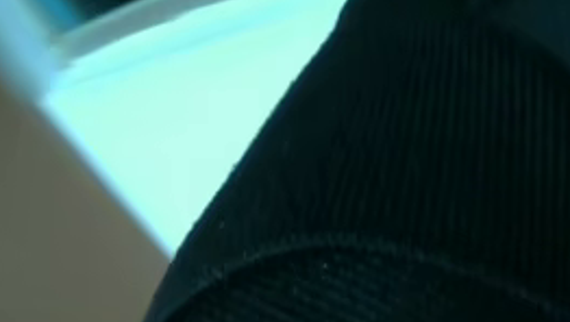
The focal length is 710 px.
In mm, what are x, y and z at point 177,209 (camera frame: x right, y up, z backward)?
(-80, -36, -539)

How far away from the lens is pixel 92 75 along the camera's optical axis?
0.478m

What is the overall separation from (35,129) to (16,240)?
0.259 feet

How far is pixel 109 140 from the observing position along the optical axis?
1.702 ft

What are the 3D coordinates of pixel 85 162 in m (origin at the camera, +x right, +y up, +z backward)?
(-0.148, 0.000, -0.542)

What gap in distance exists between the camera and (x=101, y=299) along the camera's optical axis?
0.539 meters

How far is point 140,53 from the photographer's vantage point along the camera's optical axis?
1.451ft

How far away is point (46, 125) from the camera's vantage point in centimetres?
52.2

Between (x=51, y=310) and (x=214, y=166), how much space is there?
0.517 feet

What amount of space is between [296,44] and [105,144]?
0.213 metres

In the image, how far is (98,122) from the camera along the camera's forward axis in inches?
20.09

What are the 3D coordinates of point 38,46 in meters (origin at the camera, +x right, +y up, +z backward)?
(-0.168, 0.079, -0.493)

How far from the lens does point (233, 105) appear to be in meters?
0.428

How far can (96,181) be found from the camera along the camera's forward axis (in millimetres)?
546

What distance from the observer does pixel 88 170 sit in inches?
21.37
